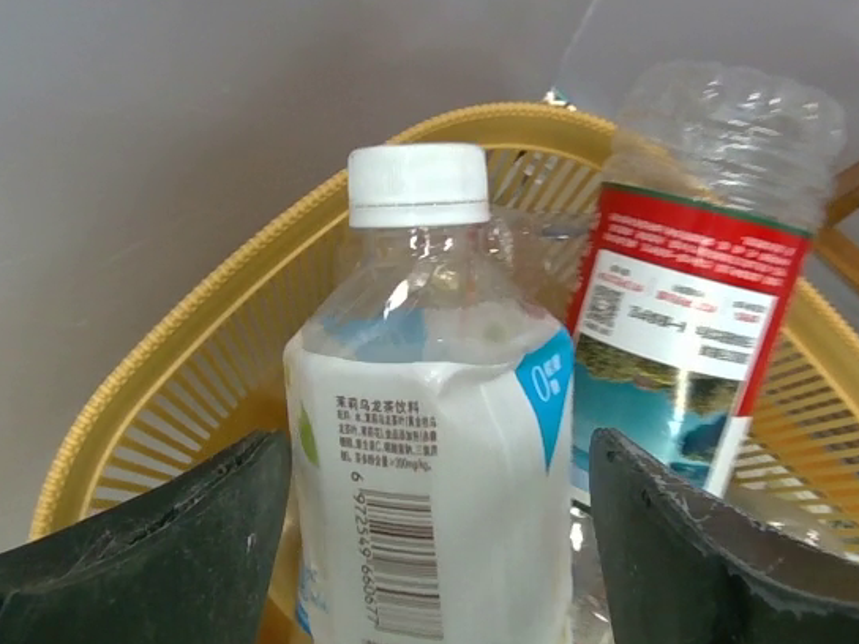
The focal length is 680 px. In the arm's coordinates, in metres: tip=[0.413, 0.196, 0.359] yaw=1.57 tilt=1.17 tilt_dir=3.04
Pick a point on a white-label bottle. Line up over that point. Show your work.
White-label bottle: at (425, 355)
Where the gripper would land: (438, 440)
Error right in the image ≈ -0.006 m
Error up in the image ≈ 0.013 m
Image right, in the arm's axes = (cos(yaw), sin(yaw)) = (cos(1.57), sin(1.57)) = (0.001, 1.000)
Image up, in the arm's axes = (-sin(yaw), cos(yaw)) = (-1.000, 0.001)
Move = error right × image right + error up × image up = -0.006 × (0.001, 1.000) + 0.013 × (-1.000, 0.001) = (-0.013, -0.006) m
Target = tip + move = (0.413, 0.196) + (-0.013, -0.006) = (0.400, 0.190) m
Distance to move = √((-0.013)² + (-0.006)²) = 0.014 m
Lined up before the move (within 0.02 m)? 0.014 < 0.02, so yes
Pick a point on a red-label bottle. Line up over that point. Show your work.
Red-label bottle: at (697, 284)
Where the gripper would land: (438, 440)
Error right in the image ≈ 0.067 m
Error up in the image ≈ 0.043 m
Image right, in the arm's axes = (cos(yaw), sin(yaw)) = (cos(1.57), sin(1.57)) = (0.001, 1.000)
Image up, in the arm's axes = (-sin(yaw), cos(yaw)) = (-1.000, 0.001)
Move = error right × image right + error up × image up = 0.067 × (0.001, 1.000) + 0.043 × (-1.000, 0.001) = (-0.043, 0.067) m
Target = tip + move = (0.413, 0.196) + (-0.043, 0.067) = (0.370, 0.263) m
Distance to move = √((-0.043)² + 0.067²) = 0.080 m
Lined up before the move (within 0.02 m)? 0.080 ≥ 0.02, so no
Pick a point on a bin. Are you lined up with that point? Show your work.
Bin: at (188, 359)
Where the gripper would land: (438, 440)
Error right in the image ≈ -0.063 m
Error up in the image ≈ 0.030 m
Image right, in the arm's axes = (cos(yaw), sin(yaw)) = (cos(1.57), sin(1.57)) = (0.001, 1.000)
Image up, in the arm's axes = (-sin(yaw), cos(yaw)) = (-1.000, 0.001)
Move = error right × image right + error up × image up = -0.063 × (0.001, 1.000) + 0.030 × (-1.000, 0.001) = (-0.030, -0.063) m
Target = tip + move = (0.413, 0.196) + (-0.030, -0.063) = (0.383, 0.133) m
Distance to move = √((-0.030)² + (-0.063)²) = 0.070 m
Lined up (within 0.02 m)? 0.070 ≥ 0.02, so no
